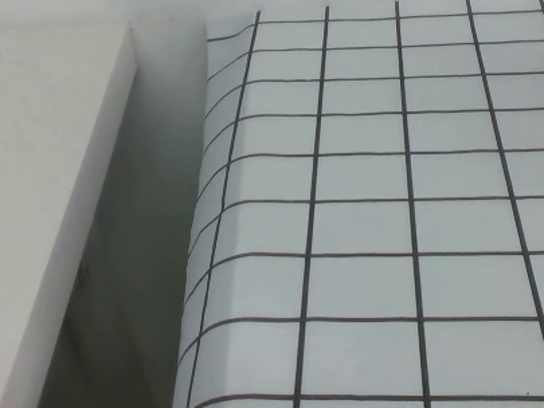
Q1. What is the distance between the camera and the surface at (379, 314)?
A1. 346 millimeters

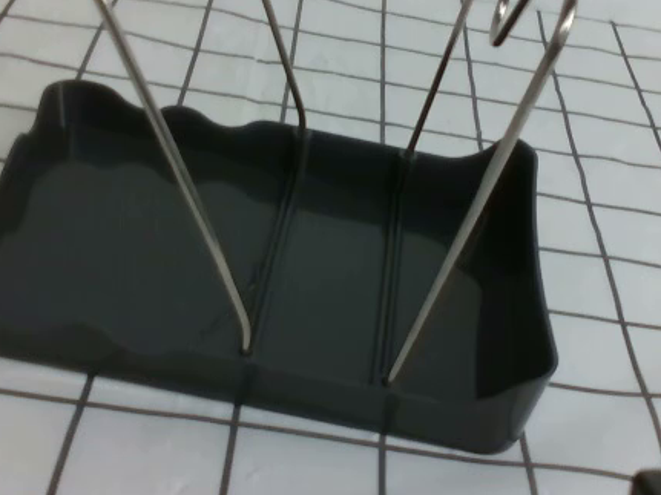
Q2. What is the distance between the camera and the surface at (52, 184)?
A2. 389 millimeters

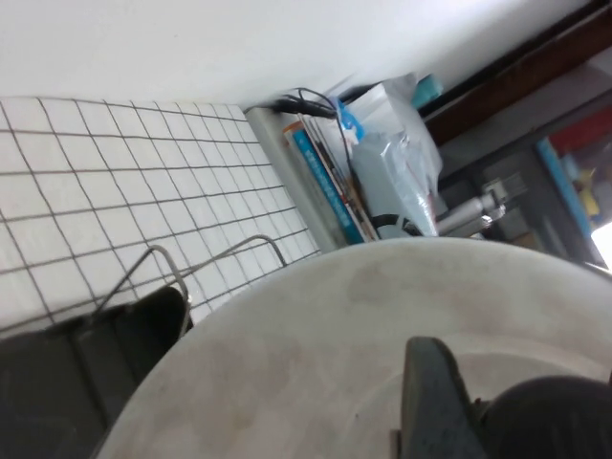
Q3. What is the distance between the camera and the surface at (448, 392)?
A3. 89 millimeters

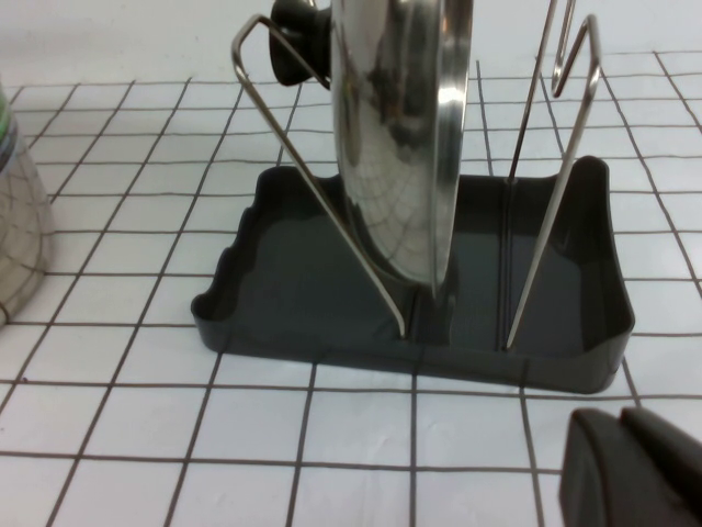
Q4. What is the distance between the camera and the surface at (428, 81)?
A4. 216 millimeters

